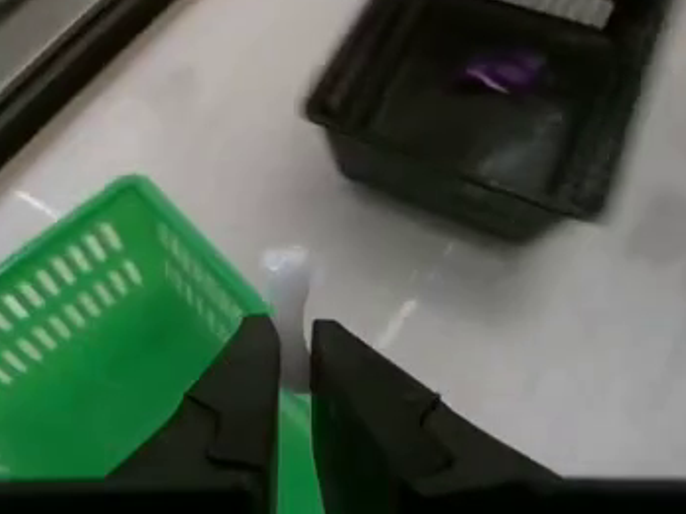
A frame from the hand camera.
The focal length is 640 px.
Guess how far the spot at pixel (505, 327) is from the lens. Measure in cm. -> 26.1 centimeters
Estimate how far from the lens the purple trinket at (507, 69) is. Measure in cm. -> 31.6 centimeters
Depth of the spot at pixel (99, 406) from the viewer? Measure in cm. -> 23.6 centimeters
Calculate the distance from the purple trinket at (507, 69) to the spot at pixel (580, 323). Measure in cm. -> 12.6 centimeters
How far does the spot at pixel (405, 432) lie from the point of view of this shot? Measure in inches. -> 2.7 inches
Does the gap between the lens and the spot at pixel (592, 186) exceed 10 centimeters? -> yes
